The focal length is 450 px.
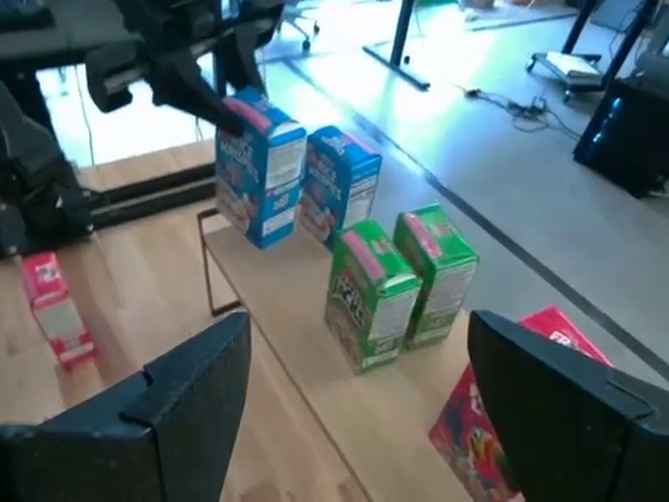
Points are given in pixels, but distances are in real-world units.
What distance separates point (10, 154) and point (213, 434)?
0.636 metres

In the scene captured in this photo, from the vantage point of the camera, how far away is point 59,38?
2.867 feet

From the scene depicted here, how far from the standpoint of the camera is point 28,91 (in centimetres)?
87.6

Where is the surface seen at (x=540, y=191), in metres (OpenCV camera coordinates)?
(1.089, -0.314, 2.423)

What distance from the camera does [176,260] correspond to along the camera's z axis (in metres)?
0.688

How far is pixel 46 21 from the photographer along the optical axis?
2.908 ft

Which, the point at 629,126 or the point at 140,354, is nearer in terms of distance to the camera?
the point at 140,354

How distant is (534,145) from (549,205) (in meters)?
0.575

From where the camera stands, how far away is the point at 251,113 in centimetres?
35.3

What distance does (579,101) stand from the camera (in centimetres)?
325.9

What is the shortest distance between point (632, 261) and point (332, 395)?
2.204 metres

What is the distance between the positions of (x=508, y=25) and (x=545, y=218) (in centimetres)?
275.1

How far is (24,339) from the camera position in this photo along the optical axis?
0.563 metres

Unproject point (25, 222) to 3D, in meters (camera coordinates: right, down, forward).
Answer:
(-0.457, -0.042, 0.652)

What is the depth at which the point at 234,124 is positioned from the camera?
36.3 cm

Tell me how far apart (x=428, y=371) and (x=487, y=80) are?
11.060 feet

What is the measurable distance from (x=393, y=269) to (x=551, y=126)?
3054 millimetres

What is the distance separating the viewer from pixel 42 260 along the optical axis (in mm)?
497

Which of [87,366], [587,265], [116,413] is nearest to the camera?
[116,413]

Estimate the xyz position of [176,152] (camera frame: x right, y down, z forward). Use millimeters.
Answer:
(-308, -191, 871)

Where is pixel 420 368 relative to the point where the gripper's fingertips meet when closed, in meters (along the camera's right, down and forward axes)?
(0.073, 0.092, 0.319)

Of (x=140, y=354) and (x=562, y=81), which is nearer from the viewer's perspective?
(x=140, y=354)

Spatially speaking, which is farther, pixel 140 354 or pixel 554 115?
pixel 554 115

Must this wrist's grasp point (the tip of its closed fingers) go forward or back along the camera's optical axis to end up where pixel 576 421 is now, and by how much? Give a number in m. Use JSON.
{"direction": "back", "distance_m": 0.042}

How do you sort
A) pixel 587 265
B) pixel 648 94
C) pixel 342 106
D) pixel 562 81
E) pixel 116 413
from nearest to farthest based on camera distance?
pixel 116 413, pixel 587 265, pixel 648 94, pixel 342 106, pixel 562 81

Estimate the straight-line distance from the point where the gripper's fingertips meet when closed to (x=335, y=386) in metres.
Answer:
0.314

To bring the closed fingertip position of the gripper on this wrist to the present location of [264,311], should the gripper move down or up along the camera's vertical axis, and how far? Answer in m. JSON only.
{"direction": "down", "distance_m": 0.042}
